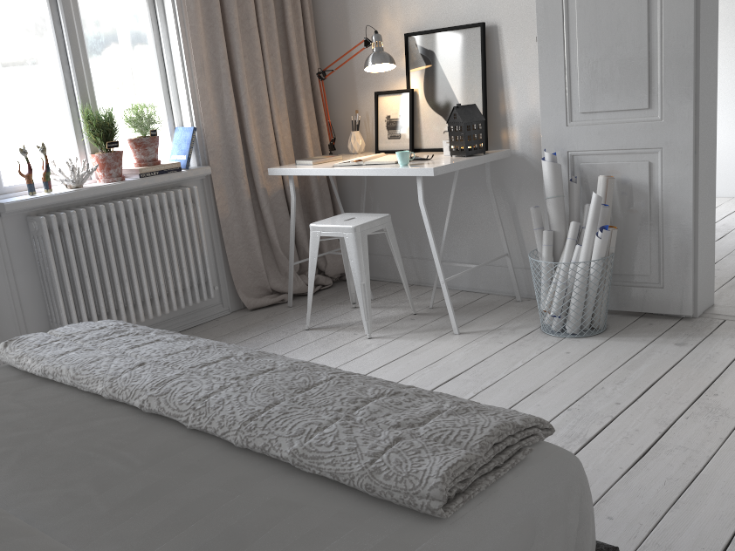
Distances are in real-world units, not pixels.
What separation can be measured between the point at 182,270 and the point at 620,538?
8.74ft

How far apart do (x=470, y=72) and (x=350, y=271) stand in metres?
1.18

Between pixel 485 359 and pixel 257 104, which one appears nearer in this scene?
pixel 485 359

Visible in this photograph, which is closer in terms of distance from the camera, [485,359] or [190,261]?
[485,359]

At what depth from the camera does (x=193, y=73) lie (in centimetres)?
402

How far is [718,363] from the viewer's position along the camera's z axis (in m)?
2.92

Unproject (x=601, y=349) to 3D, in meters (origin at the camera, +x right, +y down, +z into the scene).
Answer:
(0.98, 0.31, 3.20)

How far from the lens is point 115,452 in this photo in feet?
4.65

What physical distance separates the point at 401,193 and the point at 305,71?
881mm

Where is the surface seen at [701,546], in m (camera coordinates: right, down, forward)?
(0.81, 0.66, 1.86)

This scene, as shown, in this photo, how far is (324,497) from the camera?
121 centimetres

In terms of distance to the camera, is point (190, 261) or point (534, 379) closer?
point (534, 379)

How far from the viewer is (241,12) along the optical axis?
13.5 feet

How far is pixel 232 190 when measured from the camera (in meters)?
4.19

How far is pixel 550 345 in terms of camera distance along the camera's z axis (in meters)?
3.30

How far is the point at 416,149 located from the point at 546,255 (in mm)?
1047

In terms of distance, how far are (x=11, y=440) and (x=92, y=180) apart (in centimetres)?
245

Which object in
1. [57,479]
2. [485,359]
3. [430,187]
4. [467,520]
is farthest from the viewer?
[430,187]

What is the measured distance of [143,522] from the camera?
119 cm

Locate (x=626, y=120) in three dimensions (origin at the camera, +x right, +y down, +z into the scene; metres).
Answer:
(1.13, -0.67, 3.35)

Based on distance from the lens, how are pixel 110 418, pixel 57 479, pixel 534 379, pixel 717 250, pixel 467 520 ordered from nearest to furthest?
pixel 467 520
pixel 57 479
pixel 110 418
pixel 534 379
pixel 717 250

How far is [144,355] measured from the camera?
1.79 meters

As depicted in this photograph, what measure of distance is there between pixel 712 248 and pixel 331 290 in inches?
82.6
